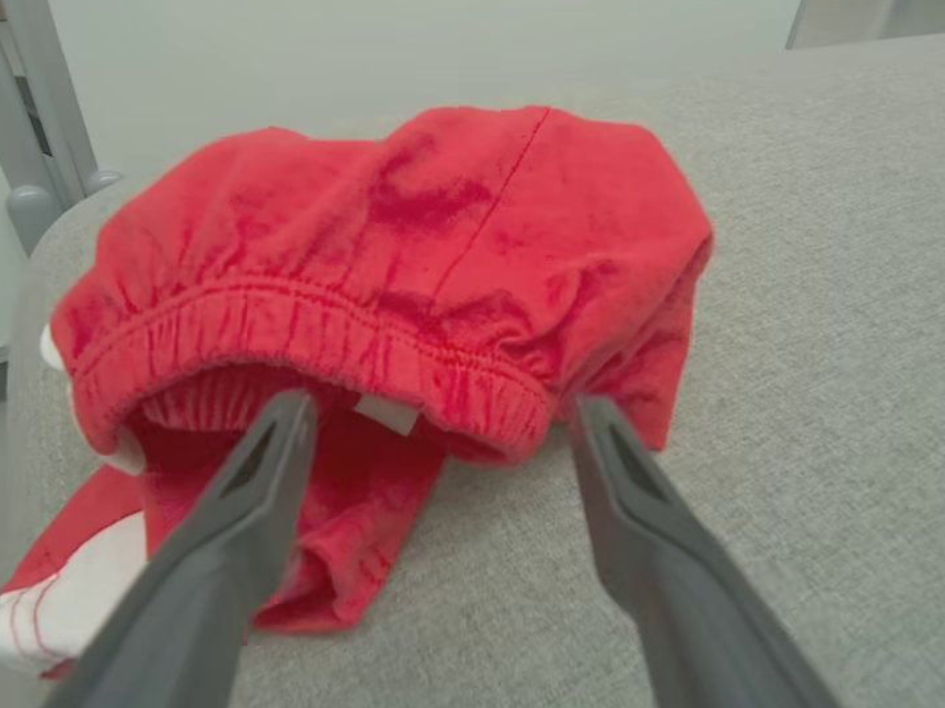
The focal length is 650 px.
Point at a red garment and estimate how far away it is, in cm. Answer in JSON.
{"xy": [448, 266], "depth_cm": 14.8}
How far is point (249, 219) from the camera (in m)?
0.144
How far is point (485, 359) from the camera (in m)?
0.143
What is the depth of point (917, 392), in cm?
20.7
